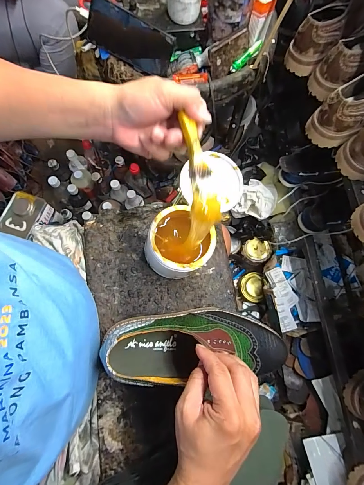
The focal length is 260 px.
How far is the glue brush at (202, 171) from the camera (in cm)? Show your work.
Opposite edges: (185, 113), (193, 249)
Actual span across the line of sight ≈ 15.5 cm
Apparent span = √((193 − 185)² + (249 − 113)²) = 136 px
Depth = focal length × actual span / apparent span = 260 × 15.5 / 136 = 29.6 cm
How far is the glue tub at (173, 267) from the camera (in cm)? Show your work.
Opposite edges: (180, 204), (180, 279)
Actual span across the line of sight ≈ 12.3 cm
Apparent span = 279 − 204 = 75 px
Depth = focal length × actual span / apparent span = 260 × 12.3 / 75 = 42.6 cm
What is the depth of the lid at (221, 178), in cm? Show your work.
Opposite edges: (179, 181), (243, 181)
Actual span across the line of sight ≈ 10.9 cm
Apparent span = 243 − 179 = 64 px
Depth = focal length × actual span / apparent span = 260 × 10.9 / 64 = 44.3 cm
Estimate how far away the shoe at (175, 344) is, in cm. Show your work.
Opposite edges: (99, 357), (281, 338)
Actual span across the line of sight ≈ 25.7 cm
Apparent span = √((281 − 99)² + (357 − 338)²) = 183 px
Depth = focal length × actual span / apparent span = 260 × 25.7 / 183 = 36.5 cm
